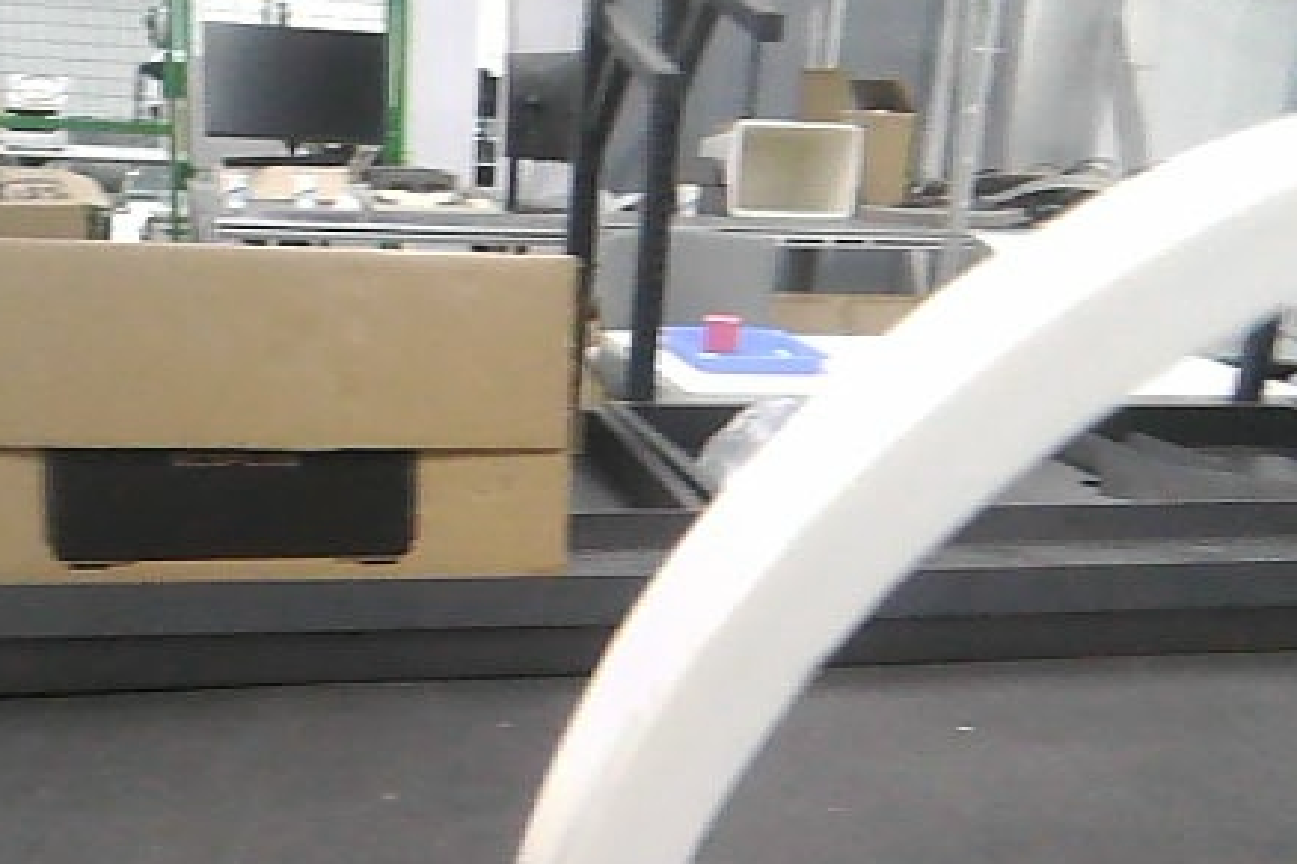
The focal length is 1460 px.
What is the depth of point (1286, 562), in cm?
110.3
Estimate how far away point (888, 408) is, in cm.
8.3
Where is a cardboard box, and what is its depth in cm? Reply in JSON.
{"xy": [13, 360], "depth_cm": 90.5}
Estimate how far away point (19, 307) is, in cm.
89.6
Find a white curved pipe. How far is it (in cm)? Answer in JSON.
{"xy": [1277, 212], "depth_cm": 8.0}
